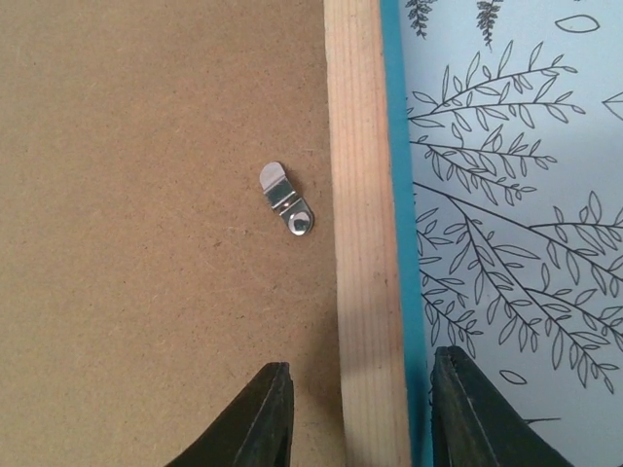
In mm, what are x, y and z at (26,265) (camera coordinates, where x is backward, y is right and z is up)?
(-163, -108, -12)

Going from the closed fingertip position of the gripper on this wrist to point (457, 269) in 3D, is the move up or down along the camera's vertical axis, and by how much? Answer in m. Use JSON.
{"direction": "up", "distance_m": 0.026}

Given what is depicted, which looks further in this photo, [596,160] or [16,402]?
[16,402]

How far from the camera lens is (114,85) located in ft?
0.509

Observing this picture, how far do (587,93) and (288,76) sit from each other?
7.9cm

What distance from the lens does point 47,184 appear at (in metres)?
0.164

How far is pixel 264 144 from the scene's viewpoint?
0.417 feet

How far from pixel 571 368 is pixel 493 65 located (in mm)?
74

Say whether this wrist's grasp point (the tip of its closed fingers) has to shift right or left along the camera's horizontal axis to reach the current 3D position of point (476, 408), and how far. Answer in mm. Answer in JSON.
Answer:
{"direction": "right", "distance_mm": 19}

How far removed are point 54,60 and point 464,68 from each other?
0.158 m

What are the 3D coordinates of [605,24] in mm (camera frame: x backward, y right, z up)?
(-93, 68, 48)

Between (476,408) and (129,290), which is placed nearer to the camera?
(476,408)

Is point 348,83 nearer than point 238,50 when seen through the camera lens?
Yes

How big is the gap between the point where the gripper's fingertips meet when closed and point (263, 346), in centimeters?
3.3

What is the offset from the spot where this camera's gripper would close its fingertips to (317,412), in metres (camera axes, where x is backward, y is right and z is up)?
(-0.016, -0.006, -0.013)

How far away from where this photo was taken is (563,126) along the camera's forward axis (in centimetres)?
9.4

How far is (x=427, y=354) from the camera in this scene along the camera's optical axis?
0.329ft

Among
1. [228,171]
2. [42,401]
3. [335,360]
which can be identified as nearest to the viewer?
[335,360]

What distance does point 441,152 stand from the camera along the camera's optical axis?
106 mm

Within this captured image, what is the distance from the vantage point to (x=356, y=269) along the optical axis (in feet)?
0.306

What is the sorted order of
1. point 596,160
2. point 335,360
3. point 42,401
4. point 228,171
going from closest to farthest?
point 596,160 < point 335,360 < point 228,171 < point 42,401

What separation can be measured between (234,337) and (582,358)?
8.9cm

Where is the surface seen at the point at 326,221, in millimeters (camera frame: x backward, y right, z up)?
(-117, 4, 3)

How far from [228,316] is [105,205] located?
0.064 m

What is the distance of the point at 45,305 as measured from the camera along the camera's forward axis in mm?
157

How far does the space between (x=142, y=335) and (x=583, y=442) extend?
0.405ft

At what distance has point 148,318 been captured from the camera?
136 mm
